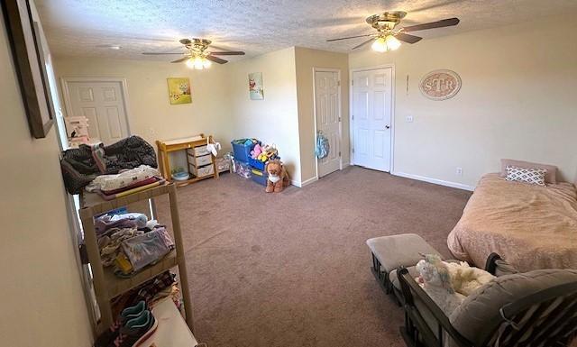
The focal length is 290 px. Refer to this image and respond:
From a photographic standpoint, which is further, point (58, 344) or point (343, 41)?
point (343, 41)

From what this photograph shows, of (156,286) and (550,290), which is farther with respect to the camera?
(156,286)

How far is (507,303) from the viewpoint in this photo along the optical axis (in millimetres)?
1152

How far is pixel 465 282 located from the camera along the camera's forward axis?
173cm

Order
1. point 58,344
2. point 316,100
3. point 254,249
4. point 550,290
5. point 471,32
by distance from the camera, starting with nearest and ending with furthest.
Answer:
1. point 58,344
2. point 550,290
3. point 254,249
4. point 471,32
5. point 316,100

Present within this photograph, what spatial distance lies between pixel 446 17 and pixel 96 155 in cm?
341

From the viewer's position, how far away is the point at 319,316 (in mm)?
2127

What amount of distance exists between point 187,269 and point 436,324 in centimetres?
214

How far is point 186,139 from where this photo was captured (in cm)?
558

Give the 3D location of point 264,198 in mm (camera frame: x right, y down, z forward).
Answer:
(-369, 390, 4488)

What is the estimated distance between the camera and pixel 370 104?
5.32 meters

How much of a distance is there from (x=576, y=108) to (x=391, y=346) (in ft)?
11.9

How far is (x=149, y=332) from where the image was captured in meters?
1.40

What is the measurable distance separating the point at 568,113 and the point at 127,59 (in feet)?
20.3

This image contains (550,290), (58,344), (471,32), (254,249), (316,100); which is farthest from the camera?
(316,100)

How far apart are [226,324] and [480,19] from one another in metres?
3.98

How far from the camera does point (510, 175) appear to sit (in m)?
3.61

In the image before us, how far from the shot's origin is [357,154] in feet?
19.2

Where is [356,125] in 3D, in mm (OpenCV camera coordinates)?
(1332, -935, 5680)

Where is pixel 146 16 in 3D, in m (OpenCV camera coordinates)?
(-1.23, -1.36, 2.51)

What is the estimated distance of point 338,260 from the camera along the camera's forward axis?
2.79 metres

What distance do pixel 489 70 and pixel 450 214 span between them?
201cm
